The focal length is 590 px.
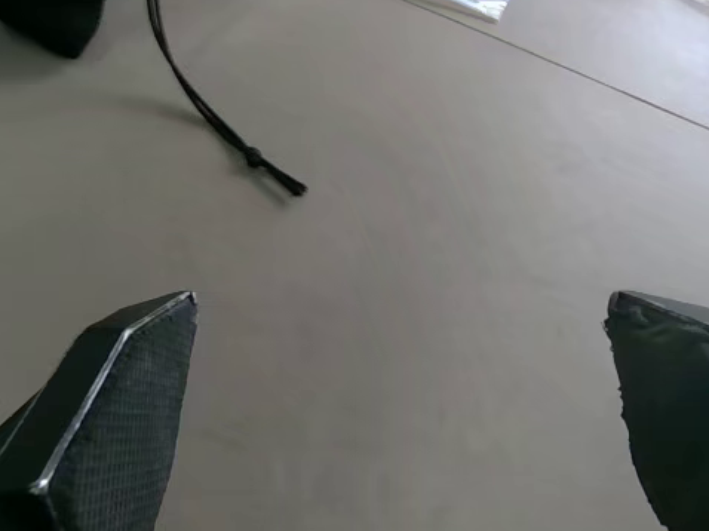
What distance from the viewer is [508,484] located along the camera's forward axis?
16.4 cm

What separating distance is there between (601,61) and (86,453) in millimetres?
335

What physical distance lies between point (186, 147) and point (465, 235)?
11.6cm

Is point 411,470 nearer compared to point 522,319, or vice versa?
point 411,470

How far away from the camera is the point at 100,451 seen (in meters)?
0.065

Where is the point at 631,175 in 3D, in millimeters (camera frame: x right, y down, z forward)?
(125, -41, 265)

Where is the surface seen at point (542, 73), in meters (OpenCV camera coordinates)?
(0.098, -0.101, 0.306)

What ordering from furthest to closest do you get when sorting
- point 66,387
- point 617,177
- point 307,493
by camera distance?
point 617,177 > point 307,493 > point 66,387

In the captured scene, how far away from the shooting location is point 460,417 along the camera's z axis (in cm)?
17.8

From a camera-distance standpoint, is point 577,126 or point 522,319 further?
point 577,126

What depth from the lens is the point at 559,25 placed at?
1.112 feet

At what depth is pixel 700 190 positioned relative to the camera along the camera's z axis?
266 mm

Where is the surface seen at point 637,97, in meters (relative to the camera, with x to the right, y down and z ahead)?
(0.148, -0.088, 0.306)

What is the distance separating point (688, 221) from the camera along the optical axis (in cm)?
25.2

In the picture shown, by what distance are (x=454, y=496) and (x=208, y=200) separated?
0.133 meters

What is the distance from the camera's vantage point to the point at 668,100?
0.308 metres

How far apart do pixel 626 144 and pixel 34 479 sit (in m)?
0.286

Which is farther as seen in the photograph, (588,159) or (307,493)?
(588,159)

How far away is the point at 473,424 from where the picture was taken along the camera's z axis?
177 mm

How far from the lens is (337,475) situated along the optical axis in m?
0.160

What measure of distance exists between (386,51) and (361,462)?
8.40 inches

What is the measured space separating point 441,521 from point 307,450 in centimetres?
4.0

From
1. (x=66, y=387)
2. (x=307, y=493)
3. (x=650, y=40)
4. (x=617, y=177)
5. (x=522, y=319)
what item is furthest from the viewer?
(x=650, y=40)
